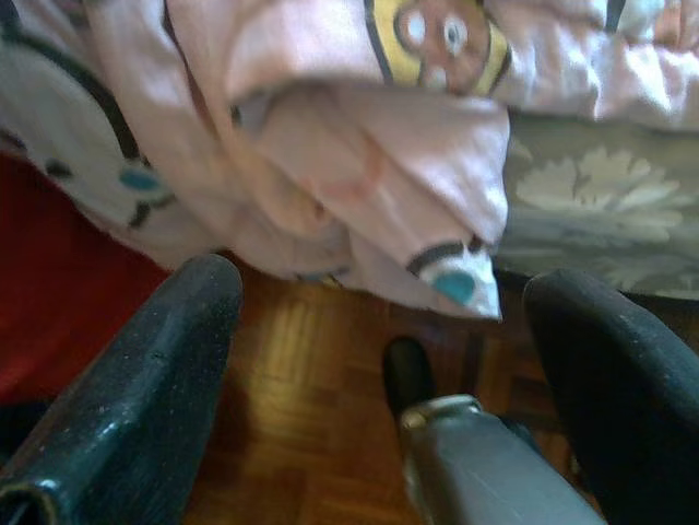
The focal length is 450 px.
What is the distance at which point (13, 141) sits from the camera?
28.4 cm

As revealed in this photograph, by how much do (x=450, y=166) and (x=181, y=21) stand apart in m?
0.16

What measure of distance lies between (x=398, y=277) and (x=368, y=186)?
0.242 feet

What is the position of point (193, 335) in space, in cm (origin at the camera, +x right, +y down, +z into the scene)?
(-2.6, 1.2, 7.2)

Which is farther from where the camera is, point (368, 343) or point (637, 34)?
point (368, 343)

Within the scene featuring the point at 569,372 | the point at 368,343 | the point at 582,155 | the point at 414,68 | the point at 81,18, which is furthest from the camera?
the point at 368,343

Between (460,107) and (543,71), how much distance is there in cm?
5.1

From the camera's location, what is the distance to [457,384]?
65.0cm

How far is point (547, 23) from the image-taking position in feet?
0.67

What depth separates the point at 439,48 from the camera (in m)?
0.18

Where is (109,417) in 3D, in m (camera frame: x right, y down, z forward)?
(-0.030, 0.019, 0.054)

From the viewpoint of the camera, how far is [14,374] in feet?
1.33

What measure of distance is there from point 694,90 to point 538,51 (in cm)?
9.8

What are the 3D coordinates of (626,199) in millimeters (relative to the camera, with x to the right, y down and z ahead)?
(172, -38, 272)

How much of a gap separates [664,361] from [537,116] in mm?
213

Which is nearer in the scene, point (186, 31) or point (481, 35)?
point (481, 35)

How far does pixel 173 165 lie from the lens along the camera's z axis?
264mm

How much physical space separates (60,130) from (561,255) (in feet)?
1.17

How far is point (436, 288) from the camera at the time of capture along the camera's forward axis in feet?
0.84

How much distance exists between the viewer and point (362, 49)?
172 millimetres

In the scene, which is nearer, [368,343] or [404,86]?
[404,86]

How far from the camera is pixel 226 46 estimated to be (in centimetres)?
20.0

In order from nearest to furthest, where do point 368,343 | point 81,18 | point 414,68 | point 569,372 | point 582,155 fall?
point 569,372 → point 414,68 → point 81,18 → point 582,155 → point 368,343
